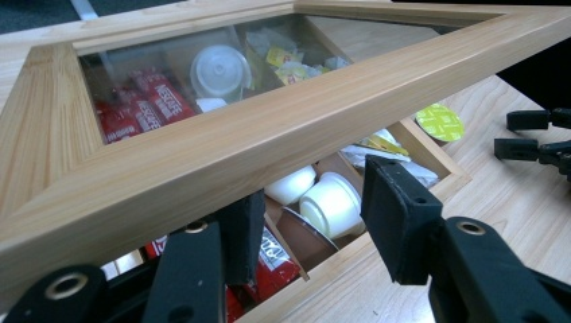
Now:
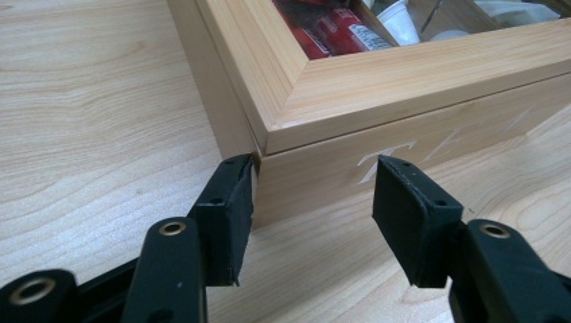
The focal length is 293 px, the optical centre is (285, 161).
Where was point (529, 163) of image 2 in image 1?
hidden
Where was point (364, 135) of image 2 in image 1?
out of view
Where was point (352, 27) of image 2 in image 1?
hidden
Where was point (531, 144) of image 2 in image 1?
hidden
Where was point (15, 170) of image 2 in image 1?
out of view
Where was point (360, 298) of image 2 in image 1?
out of view
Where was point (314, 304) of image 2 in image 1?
out of view
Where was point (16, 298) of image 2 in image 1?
on the gripper
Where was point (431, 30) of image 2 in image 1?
[322, 167]
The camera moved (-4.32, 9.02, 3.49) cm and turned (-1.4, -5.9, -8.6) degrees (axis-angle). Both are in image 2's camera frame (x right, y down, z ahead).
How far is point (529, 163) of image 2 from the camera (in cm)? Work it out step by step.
Match in image 1: hidden, so can't triangulate
Depth ≈ 21.2 cm
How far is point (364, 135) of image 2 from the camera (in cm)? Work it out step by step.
Match in image 1: out of view, so can't triangulate
Depth ≈ 9.3 cm
